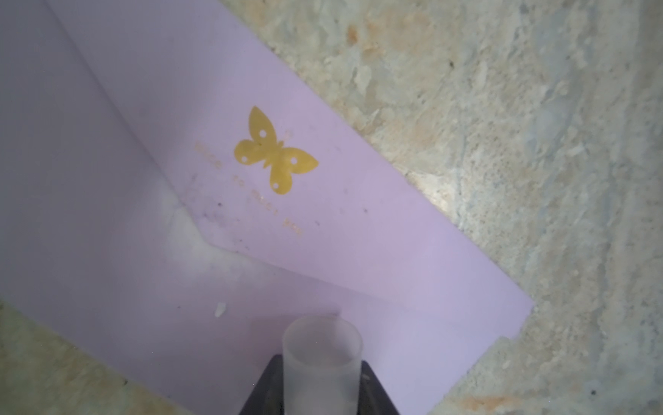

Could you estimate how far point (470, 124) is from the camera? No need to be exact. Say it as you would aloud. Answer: ten centimetres
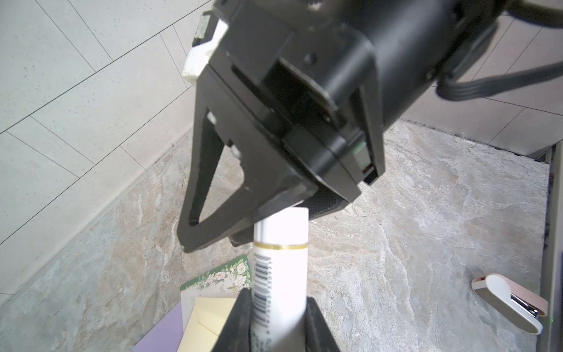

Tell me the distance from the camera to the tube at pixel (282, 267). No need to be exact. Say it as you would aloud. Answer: eight centimetres
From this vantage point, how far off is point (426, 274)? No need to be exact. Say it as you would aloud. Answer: thirty centimetres
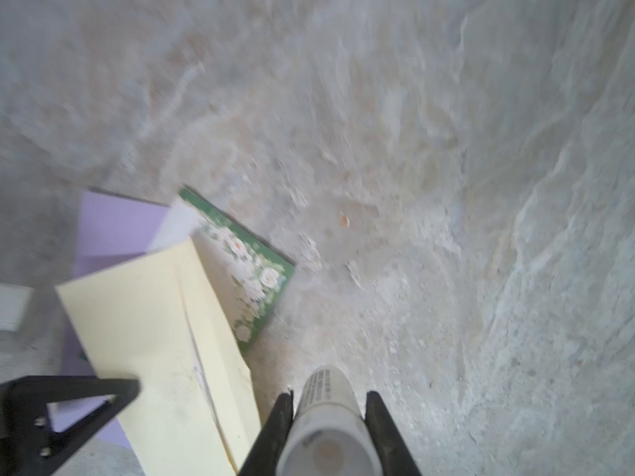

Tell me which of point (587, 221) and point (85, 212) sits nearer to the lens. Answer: point (587, 221)
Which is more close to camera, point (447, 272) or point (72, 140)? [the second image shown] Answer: point (447, 272)
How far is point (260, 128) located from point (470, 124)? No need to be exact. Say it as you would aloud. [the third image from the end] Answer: eight centimetres
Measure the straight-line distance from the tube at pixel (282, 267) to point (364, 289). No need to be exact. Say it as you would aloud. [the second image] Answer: twenty-nine centimetres
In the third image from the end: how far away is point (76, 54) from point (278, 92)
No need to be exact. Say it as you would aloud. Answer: six centimetres
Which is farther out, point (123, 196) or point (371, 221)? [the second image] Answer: point (123, 196)
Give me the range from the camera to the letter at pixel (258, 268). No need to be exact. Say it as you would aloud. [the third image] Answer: twenty-three centimetres
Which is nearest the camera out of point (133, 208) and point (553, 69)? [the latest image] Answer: point (553, 69)
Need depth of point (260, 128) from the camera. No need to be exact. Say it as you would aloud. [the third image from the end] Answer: eight centimetres
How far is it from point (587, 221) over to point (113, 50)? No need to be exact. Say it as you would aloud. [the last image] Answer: forty-two centimetres
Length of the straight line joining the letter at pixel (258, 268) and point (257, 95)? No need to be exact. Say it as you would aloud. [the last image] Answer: fourteen centimetres
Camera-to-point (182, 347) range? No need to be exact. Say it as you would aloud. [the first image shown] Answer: nine centimetres
